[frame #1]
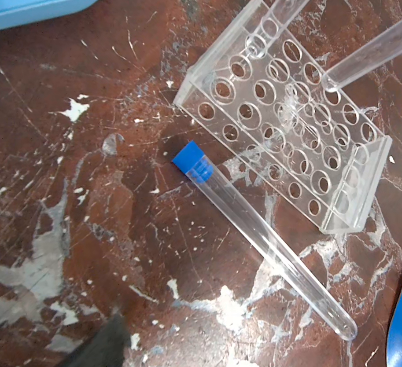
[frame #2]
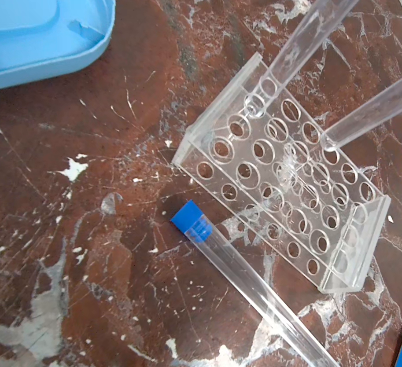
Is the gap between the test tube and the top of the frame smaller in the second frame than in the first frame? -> no
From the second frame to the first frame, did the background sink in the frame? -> no
